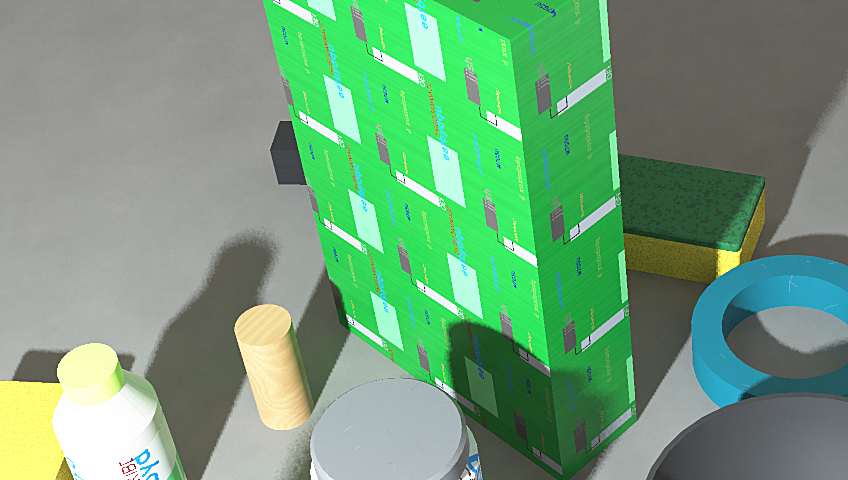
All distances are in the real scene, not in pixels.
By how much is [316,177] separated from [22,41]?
431mm

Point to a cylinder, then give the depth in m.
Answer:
(274, 366), 0.900 m

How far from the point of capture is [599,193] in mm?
783

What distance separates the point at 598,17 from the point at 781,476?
10.37 inches

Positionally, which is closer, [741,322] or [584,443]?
[584,443]

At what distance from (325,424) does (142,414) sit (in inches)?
5.15

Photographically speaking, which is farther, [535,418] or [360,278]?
[360,278]

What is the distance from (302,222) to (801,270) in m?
0.308

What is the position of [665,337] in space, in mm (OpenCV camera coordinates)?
(134, 54, 947)

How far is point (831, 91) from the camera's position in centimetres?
108.2

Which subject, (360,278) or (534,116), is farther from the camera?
(360,278)

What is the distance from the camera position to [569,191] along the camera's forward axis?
76.6cm

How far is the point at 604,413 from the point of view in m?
0.877

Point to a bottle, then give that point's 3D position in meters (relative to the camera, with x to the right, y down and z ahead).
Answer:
(111, 420), at (-0.153, 0.089, 0.837)

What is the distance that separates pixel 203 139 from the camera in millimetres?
1131

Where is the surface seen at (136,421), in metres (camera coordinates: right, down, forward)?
(-0.142, 0.090, 0.843)

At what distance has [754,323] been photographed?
946 millimetres

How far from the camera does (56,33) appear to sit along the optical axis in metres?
1.246

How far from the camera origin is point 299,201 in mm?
1072
